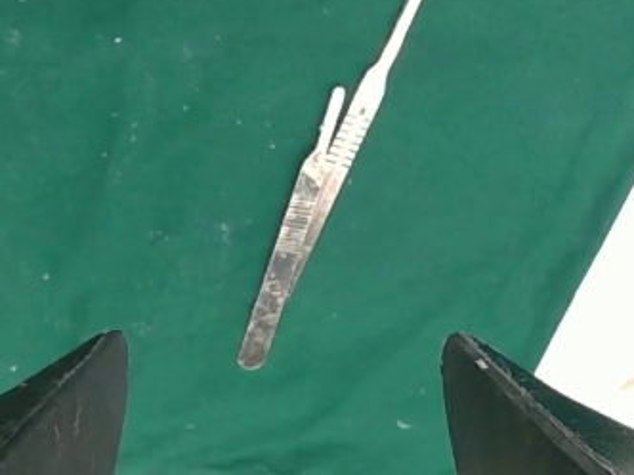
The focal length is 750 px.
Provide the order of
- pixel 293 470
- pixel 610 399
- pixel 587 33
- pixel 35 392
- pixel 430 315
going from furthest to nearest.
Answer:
pixel 610 399 → pixel 293 470 → pixel 430 315 → pixel 587 33 → pixel 35 392

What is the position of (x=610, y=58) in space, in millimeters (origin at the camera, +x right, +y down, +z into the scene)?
(98, -60, 255)

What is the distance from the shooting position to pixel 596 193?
28.6cm

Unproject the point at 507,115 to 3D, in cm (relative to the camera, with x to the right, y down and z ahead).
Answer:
(6.5, -4.2, 26.1)

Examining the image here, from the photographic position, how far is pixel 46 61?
22.2 centimetres

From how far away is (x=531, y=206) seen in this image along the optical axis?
0.936ft

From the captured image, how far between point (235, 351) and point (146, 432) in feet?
0.19

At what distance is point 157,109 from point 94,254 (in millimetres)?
61

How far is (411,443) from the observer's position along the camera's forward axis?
346mm

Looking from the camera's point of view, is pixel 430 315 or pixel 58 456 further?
pixel 430 315

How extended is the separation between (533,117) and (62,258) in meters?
0.17

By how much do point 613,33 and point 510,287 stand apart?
0.10 m

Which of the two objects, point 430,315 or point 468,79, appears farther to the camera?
point 430,315

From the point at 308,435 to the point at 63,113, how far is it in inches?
7.09

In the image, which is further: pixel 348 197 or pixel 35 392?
pixel 348 197

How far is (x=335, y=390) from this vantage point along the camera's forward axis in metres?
0.32

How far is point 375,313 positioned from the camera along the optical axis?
303 millimetres

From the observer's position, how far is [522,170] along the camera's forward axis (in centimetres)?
27.5

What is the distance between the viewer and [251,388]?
0.32 meters

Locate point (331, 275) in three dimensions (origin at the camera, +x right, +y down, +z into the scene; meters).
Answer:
(0.005, 0.015, 0.288)

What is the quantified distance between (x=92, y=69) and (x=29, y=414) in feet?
0.50

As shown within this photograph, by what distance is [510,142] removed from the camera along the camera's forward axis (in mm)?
268

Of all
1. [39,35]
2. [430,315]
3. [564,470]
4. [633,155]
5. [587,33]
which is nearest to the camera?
[564,470]
